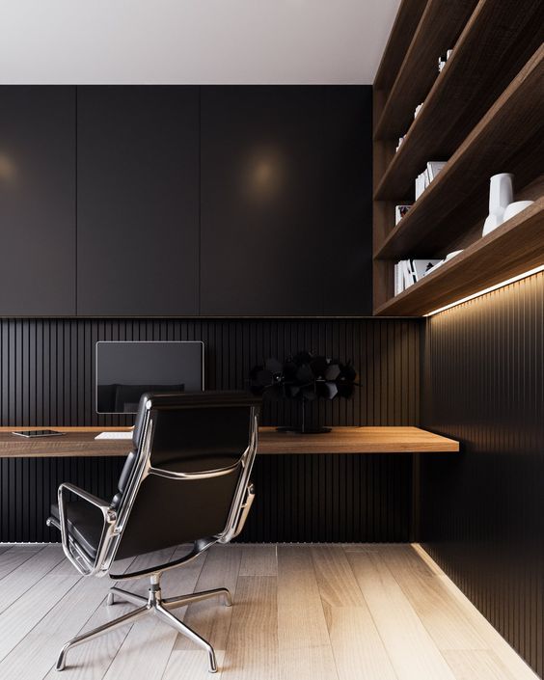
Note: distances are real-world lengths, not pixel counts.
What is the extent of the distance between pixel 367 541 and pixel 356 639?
1.25 meters

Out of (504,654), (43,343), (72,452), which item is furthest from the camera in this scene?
(43,343)

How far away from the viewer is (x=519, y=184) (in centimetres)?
207

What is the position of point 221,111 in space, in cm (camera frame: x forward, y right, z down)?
(310, -29, -131)

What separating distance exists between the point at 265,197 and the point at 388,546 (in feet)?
7.30

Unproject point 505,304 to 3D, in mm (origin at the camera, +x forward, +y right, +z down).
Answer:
(2213, 955, -146)

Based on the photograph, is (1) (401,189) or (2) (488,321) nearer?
(2) (488,321)

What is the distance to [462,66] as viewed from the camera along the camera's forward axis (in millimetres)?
1773

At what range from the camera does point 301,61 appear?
289 cm

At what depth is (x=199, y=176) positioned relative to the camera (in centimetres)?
308

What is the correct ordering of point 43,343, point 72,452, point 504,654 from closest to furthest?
point 504,654 < point 72,452 < point 43,343

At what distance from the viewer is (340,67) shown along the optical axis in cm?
296

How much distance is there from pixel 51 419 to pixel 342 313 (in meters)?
1.91

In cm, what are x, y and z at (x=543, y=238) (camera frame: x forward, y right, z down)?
(151, 76, -28)

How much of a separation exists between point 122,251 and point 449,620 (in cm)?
246

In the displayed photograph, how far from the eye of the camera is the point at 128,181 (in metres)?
3.07

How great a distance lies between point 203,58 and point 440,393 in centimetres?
222

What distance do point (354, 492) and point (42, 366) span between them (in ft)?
6.92

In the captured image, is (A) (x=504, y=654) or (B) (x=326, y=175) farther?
(B) (x=326, y=175)

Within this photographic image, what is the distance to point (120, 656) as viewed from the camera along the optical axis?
6.66 feet

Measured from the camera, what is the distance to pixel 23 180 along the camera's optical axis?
3.07 m

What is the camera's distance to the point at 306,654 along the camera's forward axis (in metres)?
2.06

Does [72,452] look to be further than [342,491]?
No
